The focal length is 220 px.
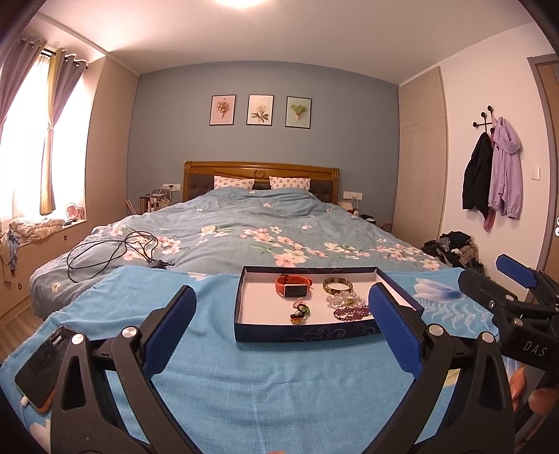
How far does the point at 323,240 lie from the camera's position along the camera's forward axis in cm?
109.4

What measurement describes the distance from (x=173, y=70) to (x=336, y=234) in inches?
111.47

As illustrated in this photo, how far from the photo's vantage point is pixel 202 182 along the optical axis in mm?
2278

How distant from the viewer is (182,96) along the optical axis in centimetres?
212.0

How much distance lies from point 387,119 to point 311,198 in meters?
1.577

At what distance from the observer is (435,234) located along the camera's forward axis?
5.778 ft

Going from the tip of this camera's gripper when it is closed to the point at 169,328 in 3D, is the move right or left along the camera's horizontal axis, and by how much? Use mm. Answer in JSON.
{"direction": "left", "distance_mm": 48}

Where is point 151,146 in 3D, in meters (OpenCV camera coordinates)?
(-1.645, -0.993, 2.229)

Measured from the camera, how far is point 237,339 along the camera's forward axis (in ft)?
0.819

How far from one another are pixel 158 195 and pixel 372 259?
2.403 meters

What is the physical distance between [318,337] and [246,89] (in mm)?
2633

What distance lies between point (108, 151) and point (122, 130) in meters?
0.367

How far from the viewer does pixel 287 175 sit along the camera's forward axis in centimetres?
231.8

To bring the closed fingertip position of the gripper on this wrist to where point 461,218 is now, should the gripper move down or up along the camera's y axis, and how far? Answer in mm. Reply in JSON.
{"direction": "up", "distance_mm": 91}

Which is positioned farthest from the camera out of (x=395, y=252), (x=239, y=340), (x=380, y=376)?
(x=395, y=252)

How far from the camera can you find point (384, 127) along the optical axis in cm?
234.1

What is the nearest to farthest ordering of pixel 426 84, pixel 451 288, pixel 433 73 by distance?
pixel 451 288 < pixel 433 73 < pixel 426 84

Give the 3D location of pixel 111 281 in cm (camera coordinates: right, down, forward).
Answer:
(-34.0, 11.3, 31.9)

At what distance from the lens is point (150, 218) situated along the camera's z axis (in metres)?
1.126

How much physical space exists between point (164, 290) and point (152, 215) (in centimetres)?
103.3

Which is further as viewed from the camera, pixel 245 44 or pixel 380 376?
pixel 245 44

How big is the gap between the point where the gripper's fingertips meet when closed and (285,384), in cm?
14.8

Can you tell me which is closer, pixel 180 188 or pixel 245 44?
pixel 245 44

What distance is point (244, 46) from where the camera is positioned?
174.8 centimetres

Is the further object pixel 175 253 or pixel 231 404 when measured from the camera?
pixel 175 253

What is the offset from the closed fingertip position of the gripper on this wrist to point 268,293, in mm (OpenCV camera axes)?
(-24, 91, 249)

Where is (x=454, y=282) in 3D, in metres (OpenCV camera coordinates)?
(0.447, 0.150, 0.410)
